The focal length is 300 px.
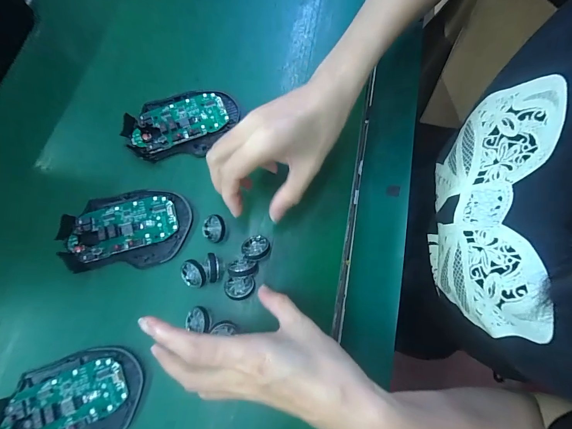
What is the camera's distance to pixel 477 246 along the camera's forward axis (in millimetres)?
199

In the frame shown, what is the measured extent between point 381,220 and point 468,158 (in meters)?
0.11

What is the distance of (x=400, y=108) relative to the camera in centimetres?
34.2

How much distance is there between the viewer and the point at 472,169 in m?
0.22

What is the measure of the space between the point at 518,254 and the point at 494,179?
2.27 inches

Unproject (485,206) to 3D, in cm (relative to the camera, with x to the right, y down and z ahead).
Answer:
(13.9, -0.6, 20.8)

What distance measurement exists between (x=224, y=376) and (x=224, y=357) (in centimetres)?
1.9

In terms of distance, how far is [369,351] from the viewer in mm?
261

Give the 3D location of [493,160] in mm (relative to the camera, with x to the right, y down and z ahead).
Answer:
(145, -38, 209)

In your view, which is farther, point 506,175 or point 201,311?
point 201,311

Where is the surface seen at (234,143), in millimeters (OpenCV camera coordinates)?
(-41, -56, 233)

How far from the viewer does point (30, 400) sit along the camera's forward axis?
0.797 ft

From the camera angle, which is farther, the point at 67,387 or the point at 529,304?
the point at 67,387

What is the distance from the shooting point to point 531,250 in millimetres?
173

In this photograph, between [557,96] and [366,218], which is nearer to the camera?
[557,96]

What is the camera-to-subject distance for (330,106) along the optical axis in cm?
23.5

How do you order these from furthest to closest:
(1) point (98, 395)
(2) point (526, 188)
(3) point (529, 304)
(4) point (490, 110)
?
(1) point (98, 395) → (4) point (490, 110) → (2) point (526, 188) → (3) point (529, 304)

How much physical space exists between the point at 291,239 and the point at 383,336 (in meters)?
0.12

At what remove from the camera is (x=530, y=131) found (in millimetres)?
190

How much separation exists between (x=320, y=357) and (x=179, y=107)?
272mm

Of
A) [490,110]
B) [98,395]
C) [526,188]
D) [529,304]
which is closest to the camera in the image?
[529,304]

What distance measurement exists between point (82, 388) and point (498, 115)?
38.4cm

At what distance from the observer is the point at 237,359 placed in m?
0.19
